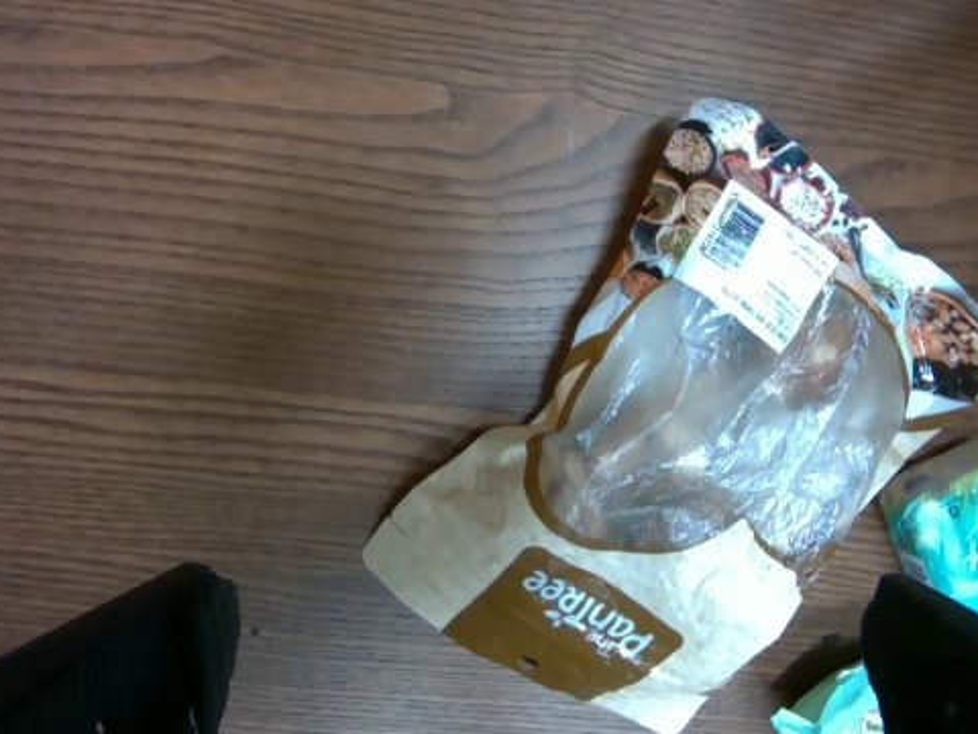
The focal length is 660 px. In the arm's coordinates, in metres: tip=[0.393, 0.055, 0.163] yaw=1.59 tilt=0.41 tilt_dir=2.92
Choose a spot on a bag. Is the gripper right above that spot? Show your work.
Bag: at (608, 547)
Spot straight below the gripper: (499, 431)
Gap right in the image ≈ 0.035 m
Gap up in the image ≈ -0.033 m
Image right, in the arm's axes = (cos(yaw), sin(yaw)) = (cos(1.59), sin(1.59)) = (-0.019, 1.000)
Image up, in the arm's axes = (-sin(yaw), cos(yaw)) = (-1.000, -0.019)
Move = gap right · image right + gap up · image up = 0.035 · (-0.019, 1.000) + (-0.033) · (-1.000, -0.019) = (0.032, 0.036) m
Target = tip + move = (0.393, 0.055) + (0.032, 0.036) = (0.425, 0.091) m
Distance to move = √(0.032² + 0.036²) = 0.048 m
Lined up (within 0.02 m)? 0.048 ≥ 0.02, so no
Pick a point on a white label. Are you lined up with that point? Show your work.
White label: at (756, 266)
Spot straight below the gripper: (499, 431)
Gap right in the image ≈ 0.082 m
Gap up in the image ≈ 0.061 m
Image right, in the arm's axes = (cos(yaw), sin(yaw)) = (cos(1.59), sin(1.59)) = (-0.019, 1.000)
Image up, in the arm's axes = (-sin(yaw), cos(yaw)) = (-1.000, -0.019)
Move = gap right · image right + gap up · image up = 0.082 · (-0.019, 1.000) + 0.061 · (-1.000, -0.019) = (-0.063, 0.081) m
Target = tip + move = (0.393, 0.055) + (-0.063, 0.081) = (0.330, 0.136) m
Distance to move = √((-0.063)² + 0.081²) = 0.103 m
Lined up (within 0.02 m)? 0.103 ≥ 0.02, so no
